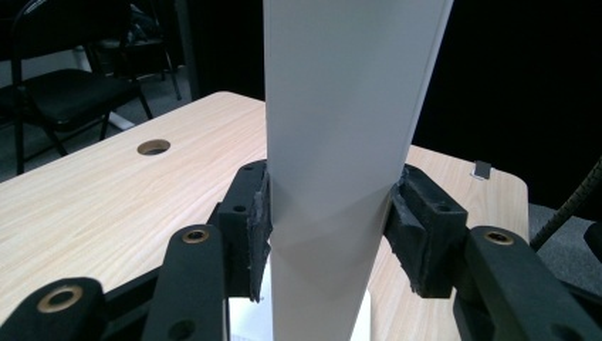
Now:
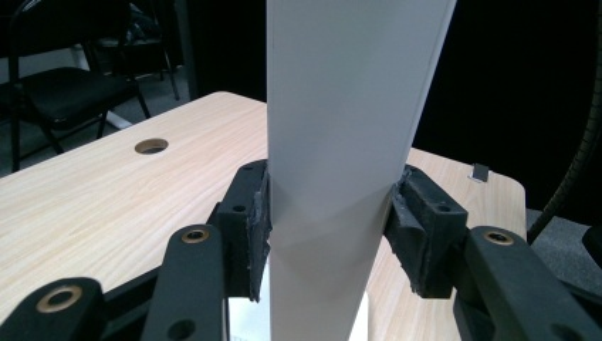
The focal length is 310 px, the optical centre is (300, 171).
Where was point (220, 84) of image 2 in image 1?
[222, 84]
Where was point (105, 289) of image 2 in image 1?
[106, 289]
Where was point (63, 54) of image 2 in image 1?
[65, 56]
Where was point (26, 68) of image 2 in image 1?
[28, 71]
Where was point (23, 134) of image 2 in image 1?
[27, 136]
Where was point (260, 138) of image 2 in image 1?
[261, 138]
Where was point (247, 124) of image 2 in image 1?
[248, 124]
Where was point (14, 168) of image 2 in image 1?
[19, 170]
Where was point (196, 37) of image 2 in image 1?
[197, 37]
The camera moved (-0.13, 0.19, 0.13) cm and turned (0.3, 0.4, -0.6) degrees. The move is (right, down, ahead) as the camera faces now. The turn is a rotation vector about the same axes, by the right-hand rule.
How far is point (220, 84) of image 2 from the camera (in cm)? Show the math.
Same point in image 1: (222, 84)
Lens distortion: small
With the camera's turn undone = (222, 84) rotated by (-0.3, -0.4, 0.6) degrees = (221, 85)
Parallax in x = 221 − 220 = 1 px, too small to triangulate
Estimated depth ≈ 155.6 cm
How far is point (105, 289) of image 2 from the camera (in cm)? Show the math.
Same point in image 1: (106, 289)
Lens distortion: small
With the camera's turn undone = (106, 289) rotated by (-0.3, -0.4, 0.6) degrees = (101, 289)
Parallax in x = 101 − 105 = -4 px, too small to triangulate
Estimated depth ≈ 27.8 cm
